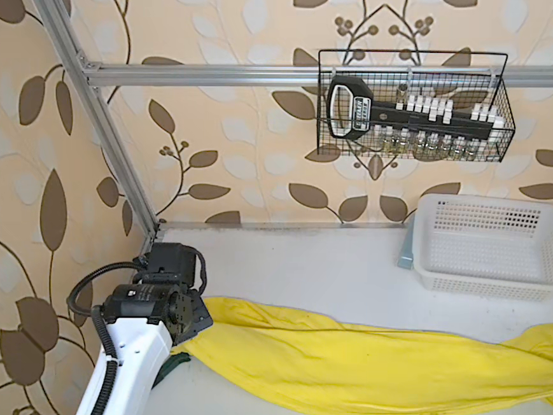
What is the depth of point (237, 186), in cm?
116.8
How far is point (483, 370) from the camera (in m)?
0.935
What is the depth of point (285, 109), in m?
1.011
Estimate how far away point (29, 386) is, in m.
0.811
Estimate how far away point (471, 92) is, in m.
0.948
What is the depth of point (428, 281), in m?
1.045
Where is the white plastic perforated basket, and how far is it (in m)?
(513, 251), 1.180 m
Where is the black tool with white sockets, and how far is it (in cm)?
(352, 113), 87.2 cm
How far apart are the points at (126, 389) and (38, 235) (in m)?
0.534
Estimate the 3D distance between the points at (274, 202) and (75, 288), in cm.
60.5
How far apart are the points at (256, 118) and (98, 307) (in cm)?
62.6
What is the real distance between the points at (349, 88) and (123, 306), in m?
0.537
